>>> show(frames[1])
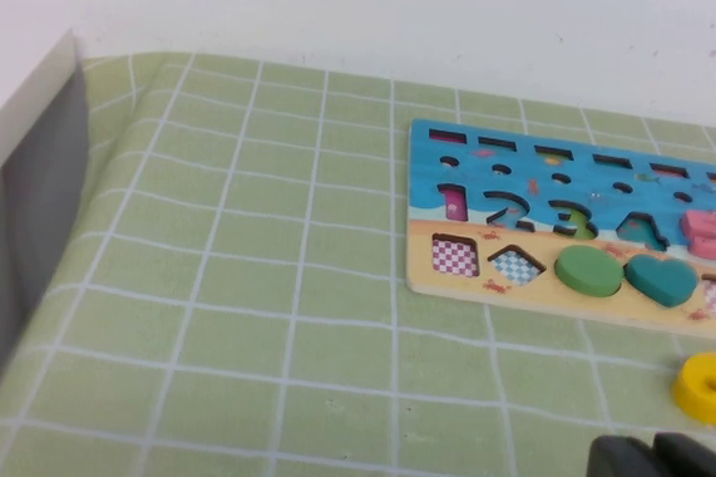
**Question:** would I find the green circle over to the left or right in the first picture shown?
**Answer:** Right

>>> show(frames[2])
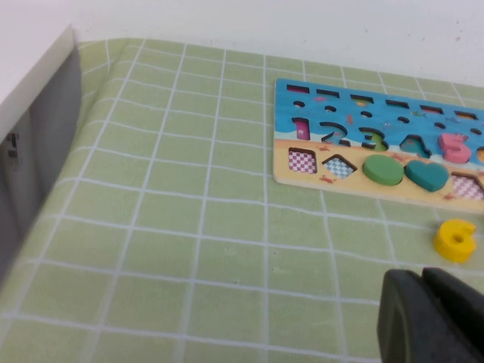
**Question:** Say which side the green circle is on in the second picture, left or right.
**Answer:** Right

